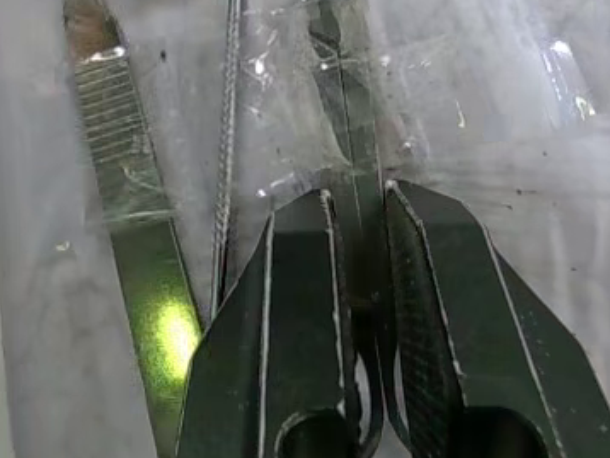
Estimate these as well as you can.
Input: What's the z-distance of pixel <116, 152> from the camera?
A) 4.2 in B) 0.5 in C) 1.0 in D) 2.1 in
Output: A
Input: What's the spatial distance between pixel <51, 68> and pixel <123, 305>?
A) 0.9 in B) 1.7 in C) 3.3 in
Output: B
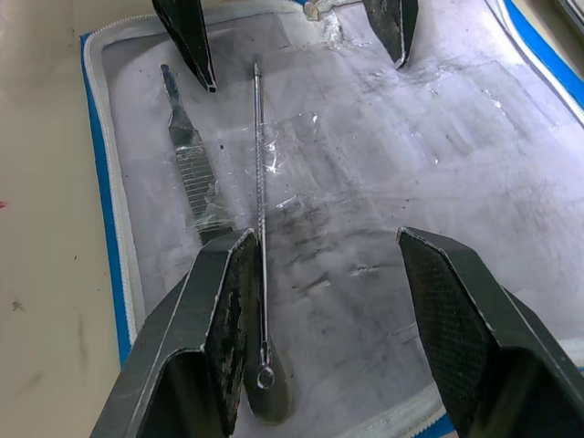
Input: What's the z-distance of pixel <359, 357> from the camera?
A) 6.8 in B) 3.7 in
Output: B
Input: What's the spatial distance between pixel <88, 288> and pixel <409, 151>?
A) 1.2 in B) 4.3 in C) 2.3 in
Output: B
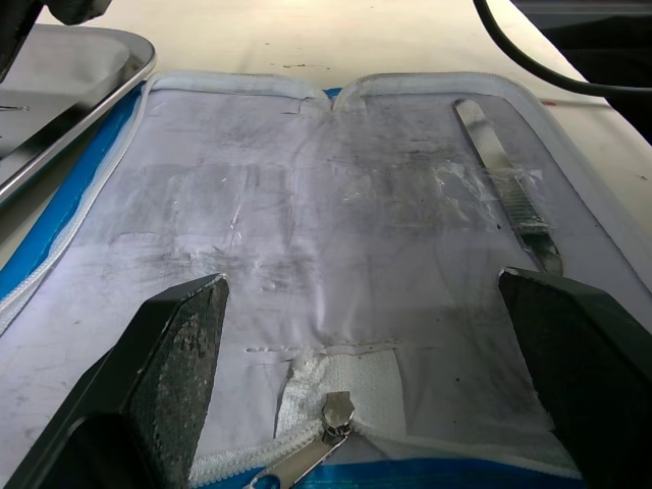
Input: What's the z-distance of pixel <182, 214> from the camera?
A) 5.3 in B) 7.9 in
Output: A
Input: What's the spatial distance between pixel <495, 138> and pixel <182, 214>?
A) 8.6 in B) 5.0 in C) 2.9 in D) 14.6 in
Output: B
